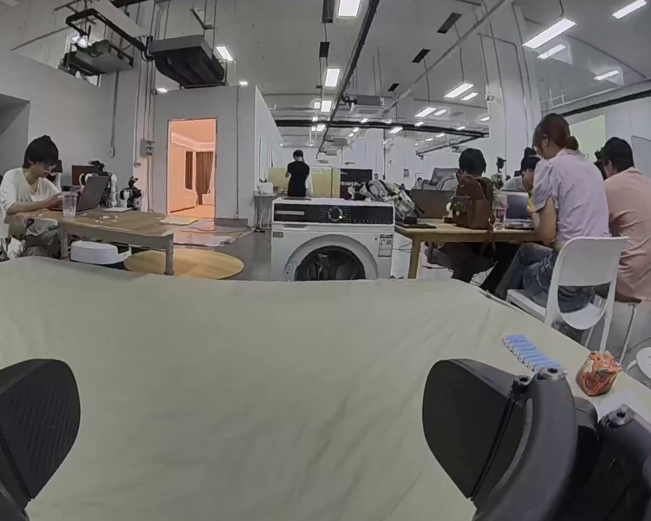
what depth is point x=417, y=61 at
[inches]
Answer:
About 303in from the camera.
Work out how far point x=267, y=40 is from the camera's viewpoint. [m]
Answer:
Estimated at 6.62m.
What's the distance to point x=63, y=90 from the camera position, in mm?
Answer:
Point x=63, y=90 sits about 3325mm away.
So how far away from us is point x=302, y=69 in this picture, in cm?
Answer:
That's 744cm.
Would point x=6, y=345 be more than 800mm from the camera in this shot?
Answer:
No.
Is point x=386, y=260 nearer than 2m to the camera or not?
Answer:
Yes.
